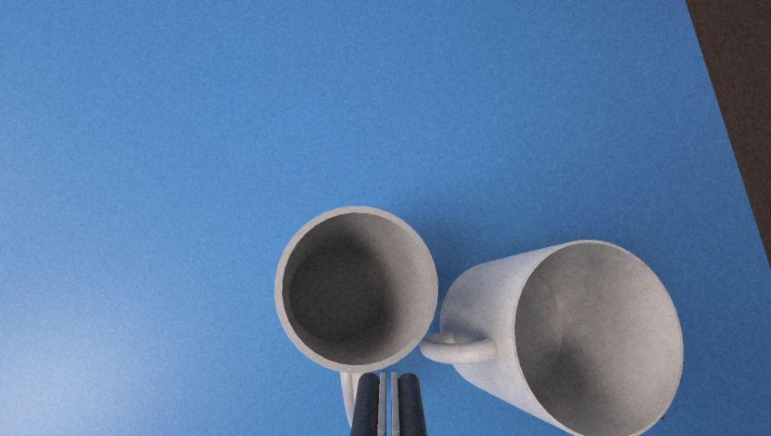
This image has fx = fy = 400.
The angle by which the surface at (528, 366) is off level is 0°.
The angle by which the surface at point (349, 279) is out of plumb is 90°.
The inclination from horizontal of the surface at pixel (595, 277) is 89°.
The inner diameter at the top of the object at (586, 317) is 9.0 cm.
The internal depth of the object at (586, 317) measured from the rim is 9.2 cm.
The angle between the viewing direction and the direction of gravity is 17°.
